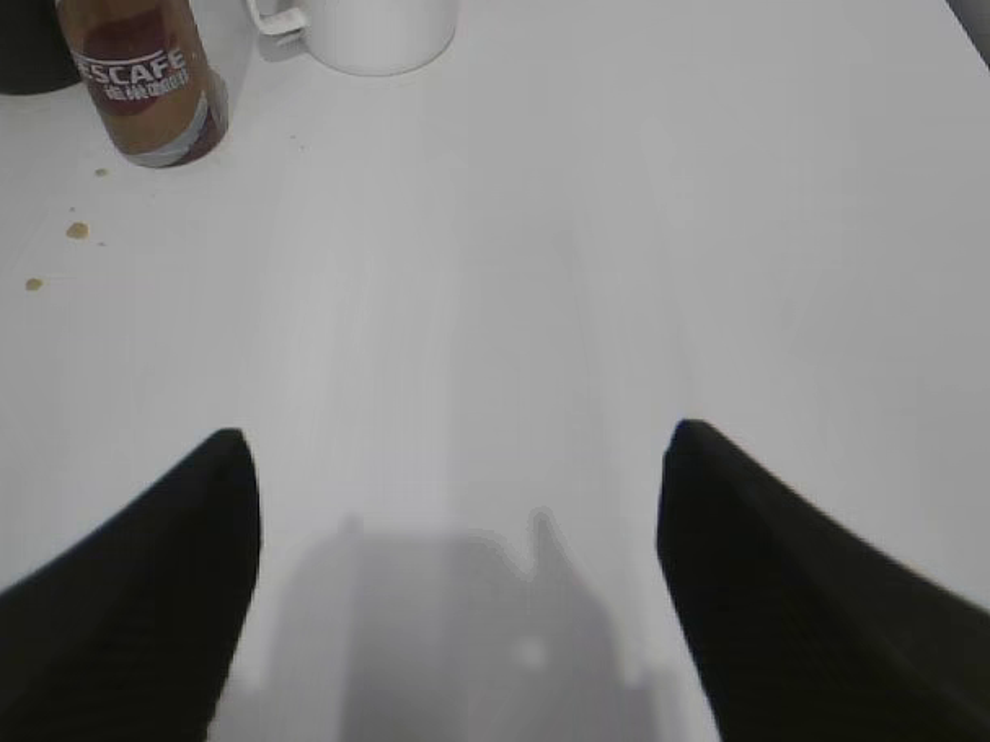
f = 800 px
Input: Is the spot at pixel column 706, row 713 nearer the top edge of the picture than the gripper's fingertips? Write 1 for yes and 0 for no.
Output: 0.
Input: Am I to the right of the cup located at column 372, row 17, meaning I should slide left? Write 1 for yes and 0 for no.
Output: 1
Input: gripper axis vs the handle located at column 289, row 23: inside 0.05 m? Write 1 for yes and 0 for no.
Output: 0
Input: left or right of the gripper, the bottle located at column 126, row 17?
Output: left
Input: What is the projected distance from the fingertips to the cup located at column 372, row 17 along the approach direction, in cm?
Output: 32.3 cm or so.
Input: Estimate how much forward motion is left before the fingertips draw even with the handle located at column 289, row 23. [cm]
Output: Approx. 33.5 cm.
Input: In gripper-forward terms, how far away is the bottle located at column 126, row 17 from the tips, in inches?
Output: Looks like 9.8 in.
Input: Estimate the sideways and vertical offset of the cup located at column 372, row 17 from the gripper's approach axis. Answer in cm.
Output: Go 3.9 cm left and 4.6 cm up.
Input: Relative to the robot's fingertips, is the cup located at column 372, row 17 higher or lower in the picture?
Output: In the picture, the cup located at column 372, row 17 appears higher than the robot's fingertips.
